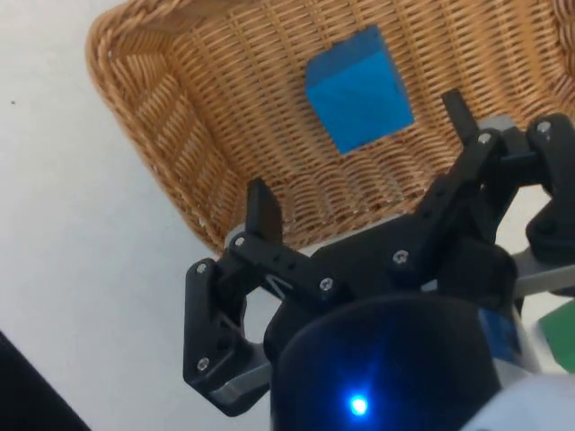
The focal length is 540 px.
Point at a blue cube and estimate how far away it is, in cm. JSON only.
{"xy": [358, 89], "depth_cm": 32.1}
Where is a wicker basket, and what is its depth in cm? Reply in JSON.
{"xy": [171, 135], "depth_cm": 37.1}
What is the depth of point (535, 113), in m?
0.371
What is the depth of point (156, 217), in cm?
46.9
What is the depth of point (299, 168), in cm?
41.8
